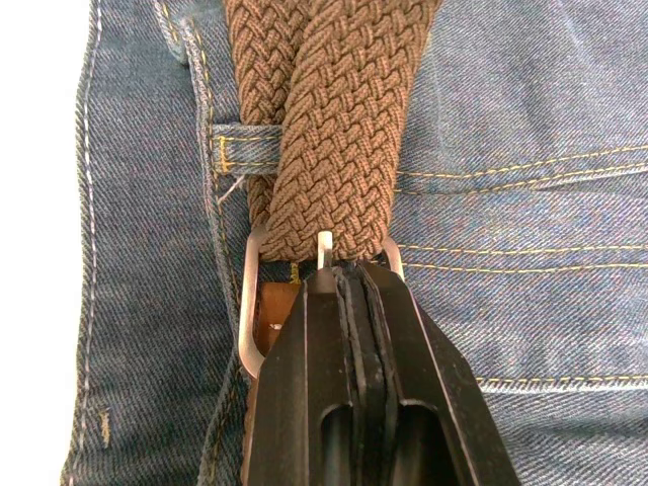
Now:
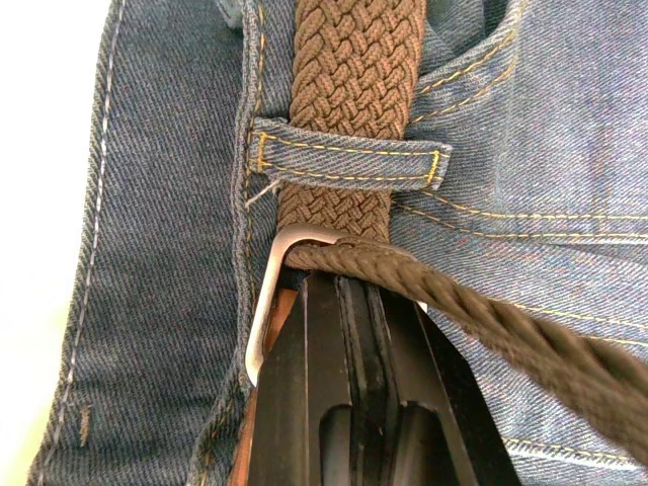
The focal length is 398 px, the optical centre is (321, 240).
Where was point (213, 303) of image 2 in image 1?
[206, 298]
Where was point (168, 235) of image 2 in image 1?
[157, 245]
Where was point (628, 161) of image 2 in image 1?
[562, 108]
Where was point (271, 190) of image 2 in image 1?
[238, 187]
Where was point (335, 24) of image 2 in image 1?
[263, 38]
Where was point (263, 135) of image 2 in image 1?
[222, 138]
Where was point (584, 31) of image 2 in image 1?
[492, 14]
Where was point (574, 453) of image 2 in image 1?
[585, 381]
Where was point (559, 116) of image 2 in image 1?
[489, 85]
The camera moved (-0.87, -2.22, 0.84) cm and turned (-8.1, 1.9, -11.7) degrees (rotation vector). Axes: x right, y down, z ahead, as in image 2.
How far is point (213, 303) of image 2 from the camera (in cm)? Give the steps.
Same point in image 1: (206, 298)
Lens distortion: small
Without the rotation = (206, 298) rotated by (8.1, -1.9, 11.7) degrees = (189, 216)
Disparity in y = 216 - 303 = -87 px
Pixels from centre = 216 - 240 = -24 px
Depth = (focal length * move down - pixels from centre * move ahead) / disparity = (398 * (-2.22) - (-24) * 0.84) / (-87) = (-883.56 - (-20.16)) / (-87) = -863.4 / (-87) = 9.9 cm
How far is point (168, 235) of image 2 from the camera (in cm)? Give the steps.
Same point in image 1: (157, 245)
Lens distortion: small
Without the rotation = (157, 245) rotated by (8.1, -1.9, 11.7) degrees = (147, 153)
Disparity in y = 153 - 235 = -82 px
Pixels from centre = 153 - 240 = -87 px
Depth = (focal length * move down - pixels from centre * move ahead) / disparity = (398 * (-2.22) - (-87) * 0.84) / (-82) = (-883.56 - (-73.08)) / (-82) = -810.48 / (-82) = 9.9 cm
